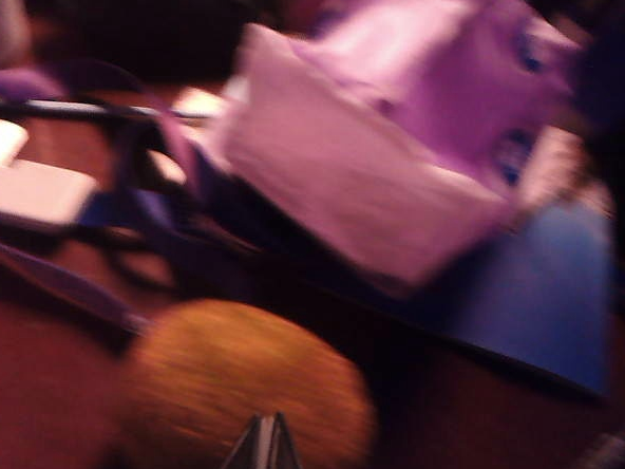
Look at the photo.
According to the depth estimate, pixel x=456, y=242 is 15.6 centimetres from the camera.
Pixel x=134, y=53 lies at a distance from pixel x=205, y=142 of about 7.3 centimetres.
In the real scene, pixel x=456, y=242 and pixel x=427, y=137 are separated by 3.5 centimetres, point to point.
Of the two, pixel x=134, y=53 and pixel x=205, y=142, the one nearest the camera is pixel x=205, y=142.
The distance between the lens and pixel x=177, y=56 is 23.8 centimetres.
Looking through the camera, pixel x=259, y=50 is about 15.2 centimetres away.
